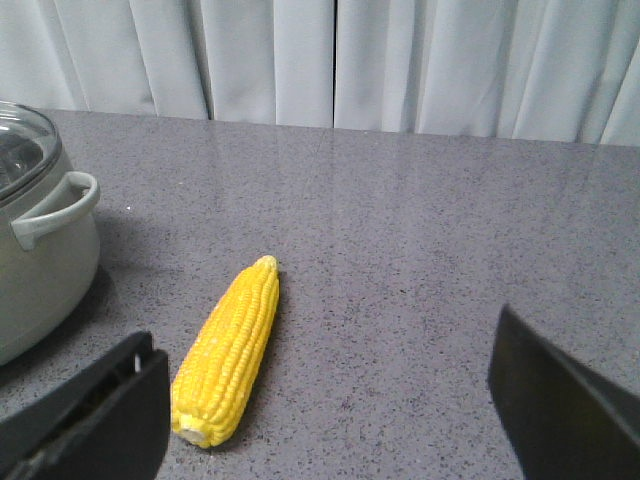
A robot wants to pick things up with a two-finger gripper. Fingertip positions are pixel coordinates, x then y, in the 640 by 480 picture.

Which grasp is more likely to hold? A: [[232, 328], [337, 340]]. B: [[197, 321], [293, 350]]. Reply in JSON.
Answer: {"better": "B", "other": "finger_hits_object"}

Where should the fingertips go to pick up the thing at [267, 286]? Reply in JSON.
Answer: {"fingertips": [[194, 335], [285, 351]]}

